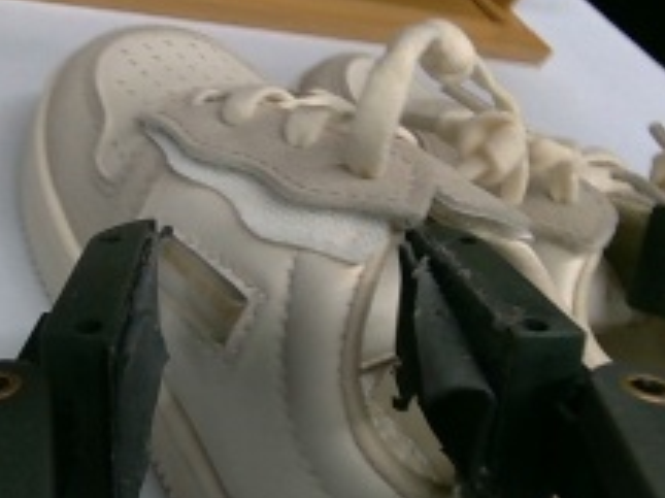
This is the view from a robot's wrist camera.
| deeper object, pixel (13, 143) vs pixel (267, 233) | pixel (13, 143) |
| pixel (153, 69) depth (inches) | 6 |
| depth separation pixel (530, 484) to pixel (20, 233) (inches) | 3 |
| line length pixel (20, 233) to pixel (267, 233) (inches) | 3 |
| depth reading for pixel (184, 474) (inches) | 4 |
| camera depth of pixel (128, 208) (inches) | 5 |
